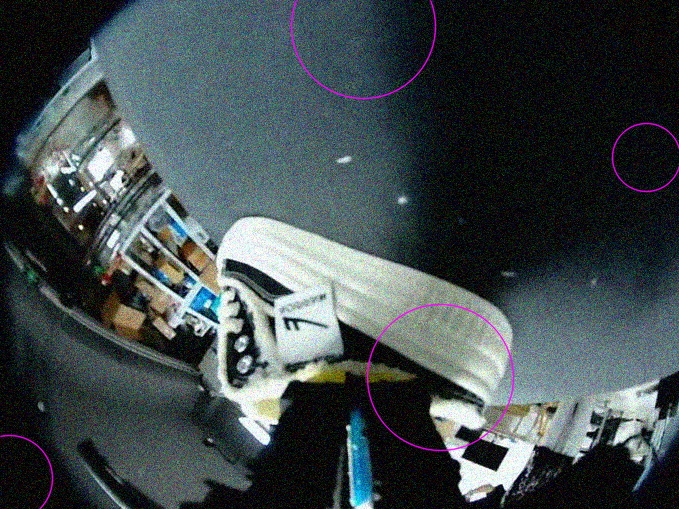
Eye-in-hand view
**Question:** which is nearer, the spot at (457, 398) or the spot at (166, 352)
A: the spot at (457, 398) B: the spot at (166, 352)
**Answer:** A: the spot at (457, 398)

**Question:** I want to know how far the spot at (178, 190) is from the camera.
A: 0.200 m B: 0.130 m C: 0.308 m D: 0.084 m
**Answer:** C: 0.308 m

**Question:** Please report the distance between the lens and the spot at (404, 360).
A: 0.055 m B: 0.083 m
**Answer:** B: 0.083 m

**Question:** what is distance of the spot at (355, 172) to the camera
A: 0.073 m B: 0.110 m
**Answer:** A: 0.073 m

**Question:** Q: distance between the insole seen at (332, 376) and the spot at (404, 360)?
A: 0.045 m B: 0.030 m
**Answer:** B: 0.030 m

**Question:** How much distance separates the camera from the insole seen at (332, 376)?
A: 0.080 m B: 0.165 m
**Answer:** A: 0.080 m

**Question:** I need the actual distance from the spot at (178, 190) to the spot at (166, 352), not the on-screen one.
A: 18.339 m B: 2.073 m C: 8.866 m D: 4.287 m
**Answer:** D: 4.287 m

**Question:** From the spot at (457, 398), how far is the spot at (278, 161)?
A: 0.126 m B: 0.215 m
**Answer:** A: 0.126 m

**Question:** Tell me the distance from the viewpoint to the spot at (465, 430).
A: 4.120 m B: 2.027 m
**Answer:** B: 2.027 m

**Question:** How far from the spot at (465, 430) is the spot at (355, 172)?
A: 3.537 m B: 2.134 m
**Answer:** A: 3.537 m

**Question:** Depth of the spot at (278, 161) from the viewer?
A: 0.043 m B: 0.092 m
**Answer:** B: 0.092 m

